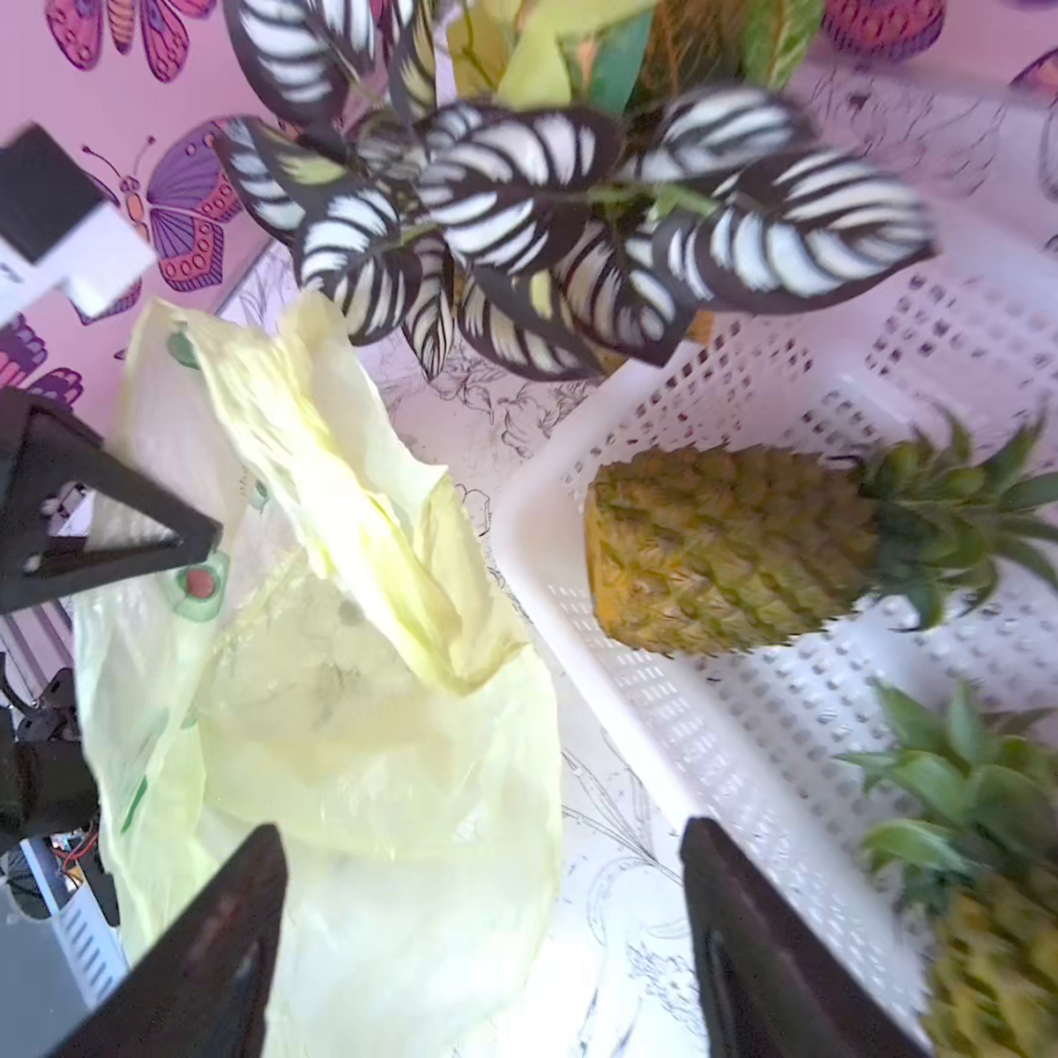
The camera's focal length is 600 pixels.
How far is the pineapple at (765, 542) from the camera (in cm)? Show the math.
Actual size ~ 20.7 cm
Edges: (588, 562), (1036, 513)
Size in the image = sqrt((1036 - 588)**2 + (562 - 513)**2) = 451 px
Distance from the camera = focal length * actual size / size in the image = 600 * 20.7 / 451 = 27.5 cm
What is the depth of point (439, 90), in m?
0.235
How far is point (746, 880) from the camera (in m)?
0.078
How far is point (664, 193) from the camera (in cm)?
19.4
